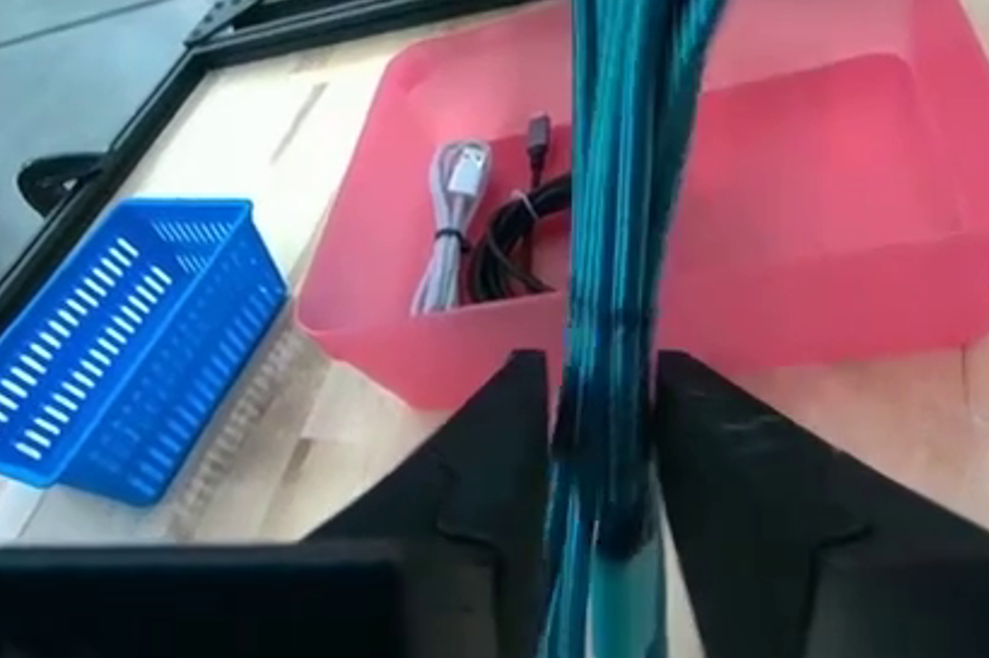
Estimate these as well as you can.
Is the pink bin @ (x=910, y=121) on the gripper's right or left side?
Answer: Right.
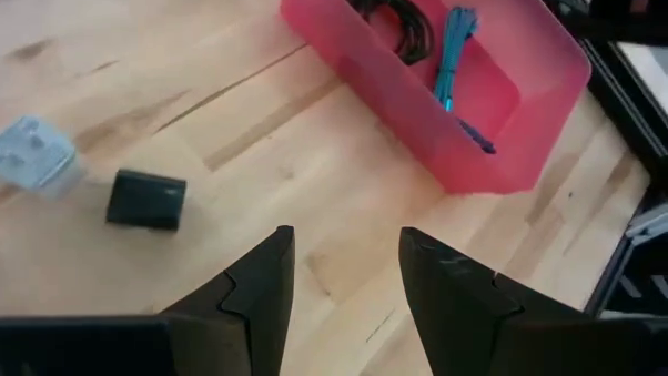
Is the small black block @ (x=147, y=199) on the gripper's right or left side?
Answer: Left.
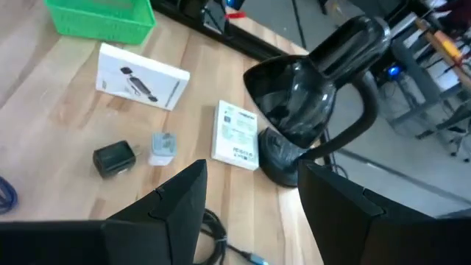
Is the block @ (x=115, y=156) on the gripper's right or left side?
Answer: Left.
